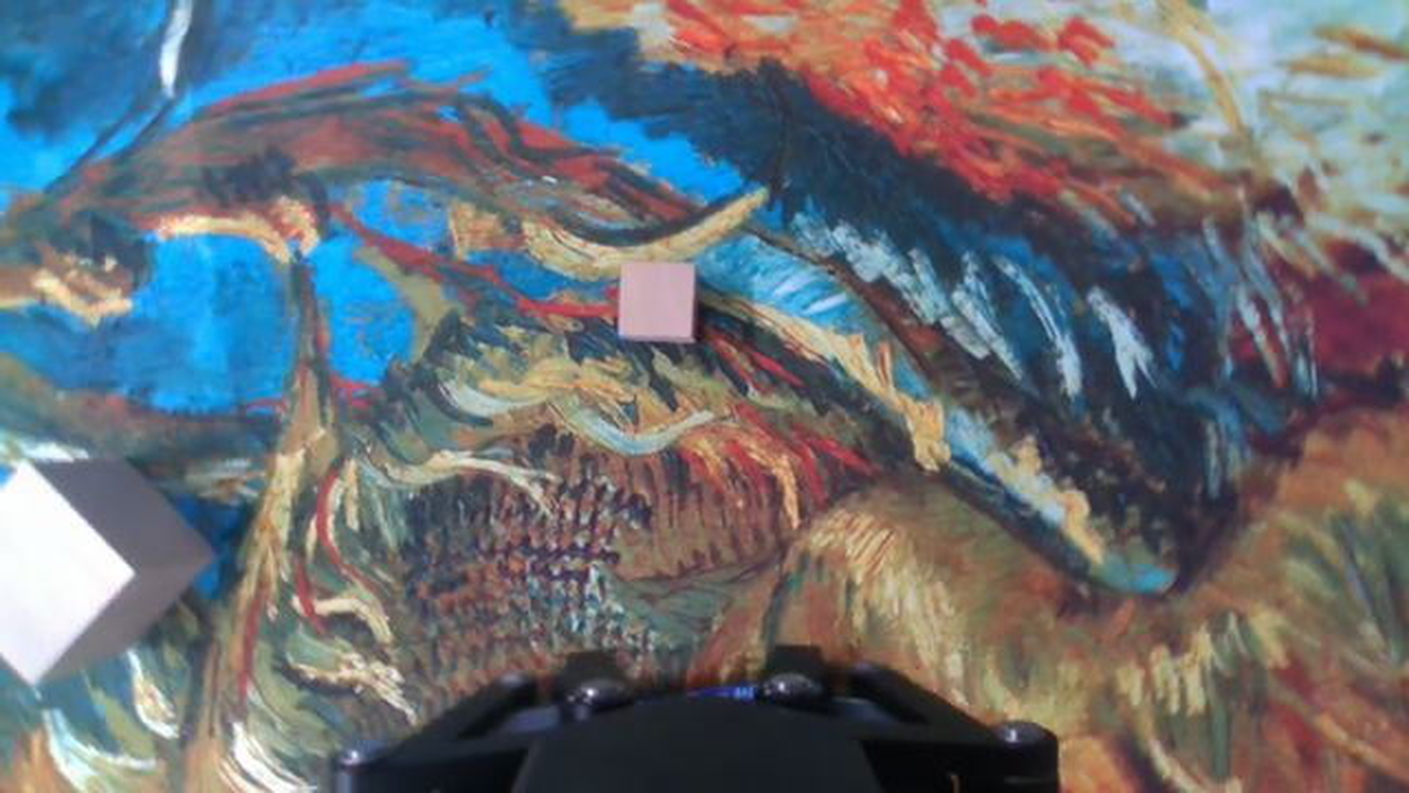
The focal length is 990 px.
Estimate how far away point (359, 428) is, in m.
0.423
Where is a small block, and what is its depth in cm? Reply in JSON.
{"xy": [657, 283], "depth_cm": 39.4}
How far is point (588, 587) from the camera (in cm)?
41.8
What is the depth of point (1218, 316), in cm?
41.2
